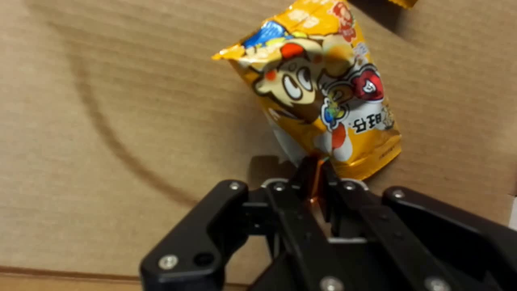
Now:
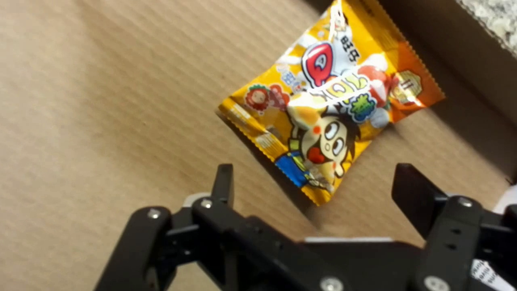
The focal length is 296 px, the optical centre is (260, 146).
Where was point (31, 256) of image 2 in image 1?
[146, 169]
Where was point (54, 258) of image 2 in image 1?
[170, 163]
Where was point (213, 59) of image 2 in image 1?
out of view
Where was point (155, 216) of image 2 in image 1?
on the gripper
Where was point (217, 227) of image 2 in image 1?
on the gripper
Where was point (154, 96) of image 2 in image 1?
out of view
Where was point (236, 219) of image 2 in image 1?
on the gripper
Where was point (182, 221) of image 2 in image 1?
on the gripper
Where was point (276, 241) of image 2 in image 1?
on the gripper
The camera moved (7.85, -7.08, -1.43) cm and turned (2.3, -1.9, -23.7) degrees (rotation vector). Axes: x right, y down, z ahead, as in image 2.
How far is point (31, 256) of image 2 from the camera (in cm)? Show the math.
Match in image 1: (146, 169)
Lens distortion: small
With the camera's turn undone = (146, 169) rotated by (-2.3, 1.9, 23.7) degrees = (155, 135)
Shift in x = 155 - 31 = 124 px
Pixels from centre = 155 - 260 = -105 px
Depth = (focal length * move right - pixels from centre * move ahead) / shift = (296 * 7.85 - (-105) * (-1.43)) / 124 = (2323.6 - 150.15) / 124 = 2173.45 / 124 = 17.5 cm
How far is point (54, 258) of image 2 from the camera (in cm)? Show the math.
Match in image 1: (170, 163)
Lens distortion: small
With the camera's turn undone = (170, 163) rotated by (-2.3, 1.9, 23.7) degrees = (179, 139)
Shift in x = 179 - 54 = 125 px
Pixels from centre = 179 - 260 = -81 px
Depth = (focal length * move right - pixels from centre * move ahead) / shift = (296 * 7.85 - (-81) * (-1.43)) / 125 = (2323.6 - 115.83) / 125 = 2207.77 / 125 = 17.7 cm
